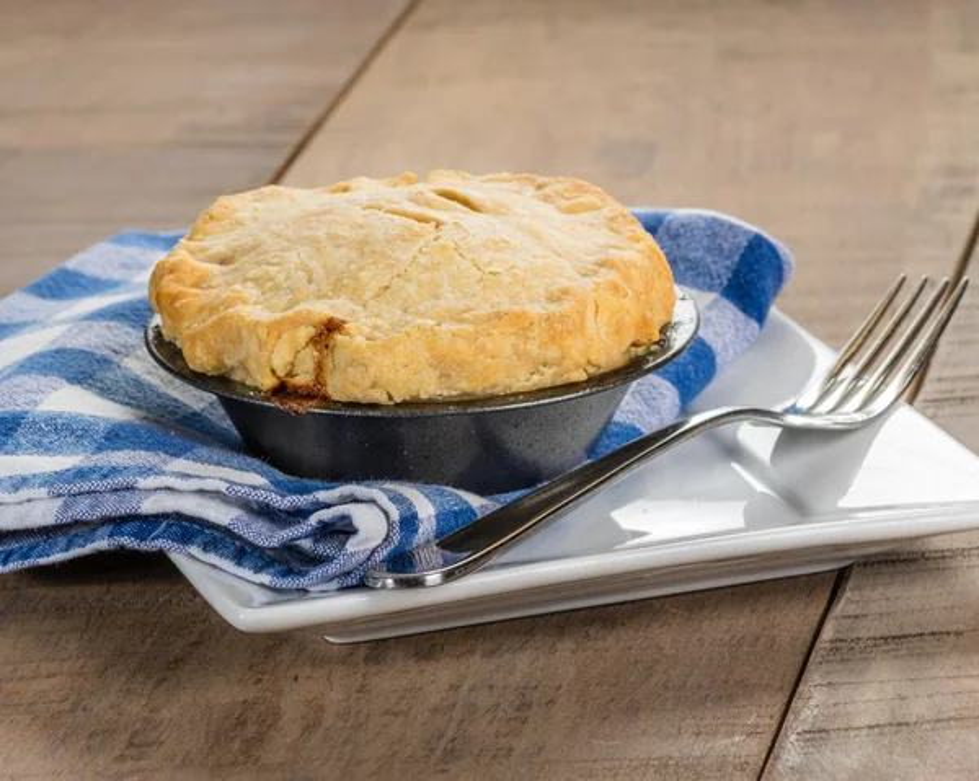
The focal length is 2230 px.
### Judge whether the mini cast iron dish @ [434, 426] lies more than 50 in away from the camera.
no

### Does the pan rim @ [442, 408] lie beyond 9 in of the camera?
yes

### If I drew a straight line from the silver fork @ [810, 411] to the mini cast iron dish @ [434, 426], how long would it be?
4.7 in

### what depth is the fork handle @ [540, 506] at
19.8 in

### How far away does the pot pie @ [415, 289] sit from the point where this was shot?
20.6 in

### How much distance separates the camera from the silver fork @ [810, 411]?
23.1 in

